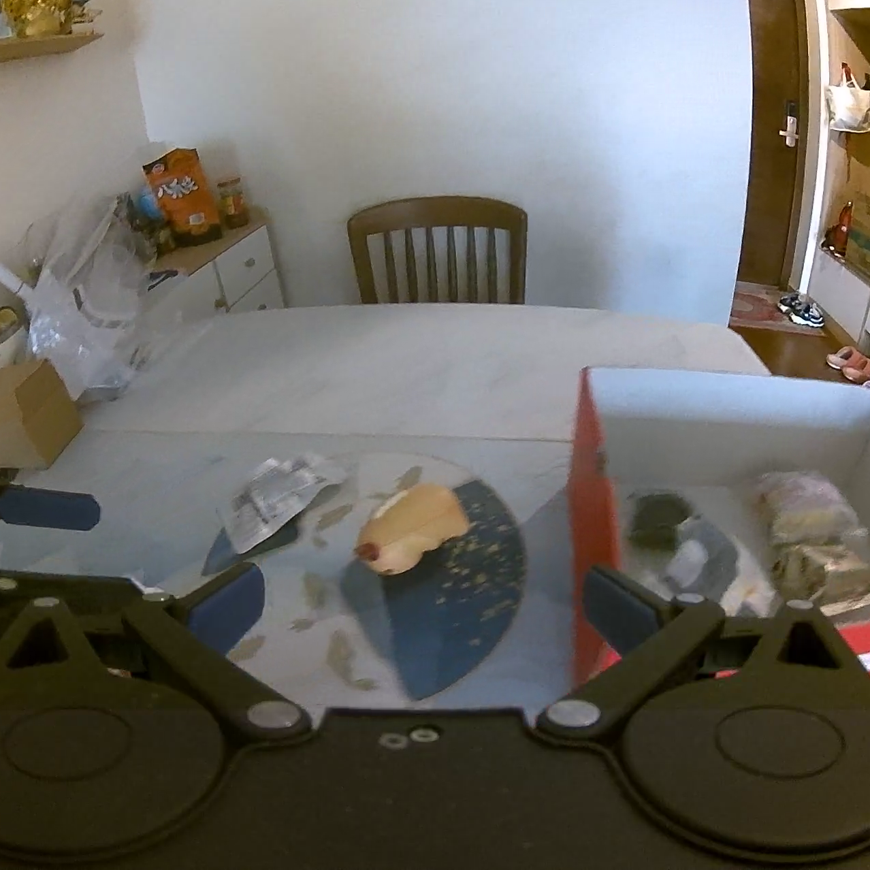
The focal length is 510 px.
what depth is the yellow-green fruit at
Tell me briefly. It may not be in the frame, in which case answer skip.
skip
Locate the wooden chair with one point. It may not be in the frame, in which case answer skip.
column 436, row 257
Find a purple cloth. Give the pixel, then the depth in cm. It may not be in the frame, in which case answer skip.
skip
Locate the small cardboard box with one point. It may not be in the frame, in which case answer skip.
column 20, row 413
